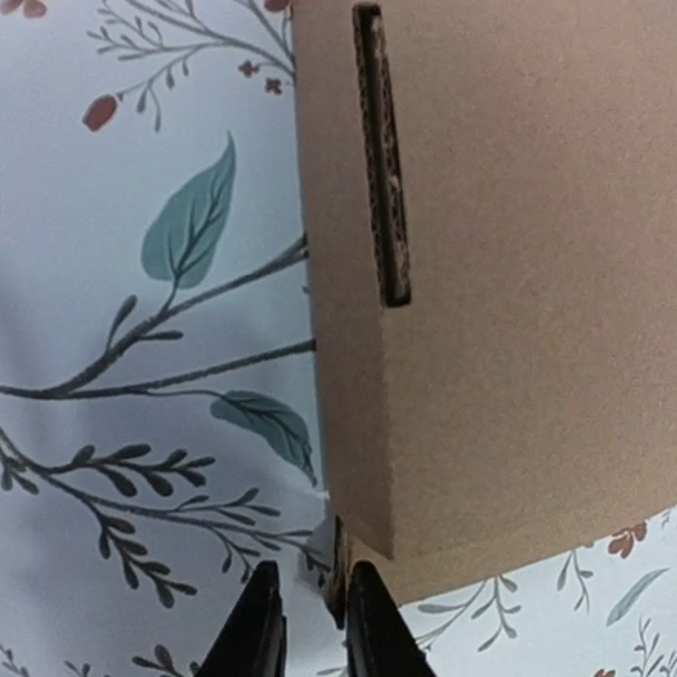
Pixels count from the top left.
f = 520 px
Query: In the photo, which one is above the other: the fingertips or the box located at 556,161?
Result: the box located at 556,161
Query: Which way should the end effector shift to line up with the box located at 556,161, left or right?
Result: right
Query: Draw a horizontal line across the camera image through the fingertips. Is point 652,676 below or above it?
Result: below
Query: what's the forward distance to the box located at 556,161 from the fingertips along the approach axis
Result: 0.026m
